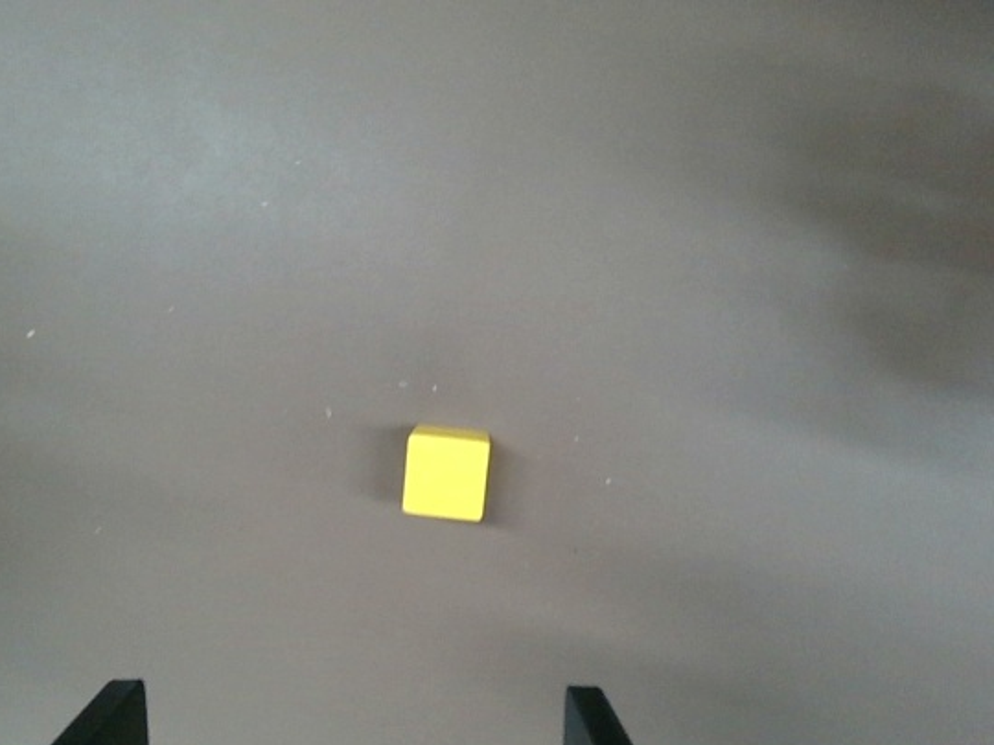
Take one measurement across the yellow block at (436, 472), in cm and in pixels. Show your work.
Actual span: about 5.1 cm
Edge pixels: (405, 469), (487, 477)
Span in the image = sqrt((487 - 405)^2 + (477 - 469)^2) = 82 px
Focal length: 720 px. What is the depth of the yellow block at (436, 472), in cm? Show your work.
Depth = focal length * actual span / span in the image = 720 * 5.1 / 82 = 44.8 cm
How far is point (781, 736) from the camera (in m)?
0.491
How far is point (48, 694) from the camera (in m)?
0.546
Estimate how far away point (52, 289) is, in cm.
49.4
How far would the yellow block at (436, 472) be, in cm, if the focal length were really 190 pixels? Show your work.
Depth = focal length * actual span / span in the image = 190 * 5.1 / 82 = 11.8 cm
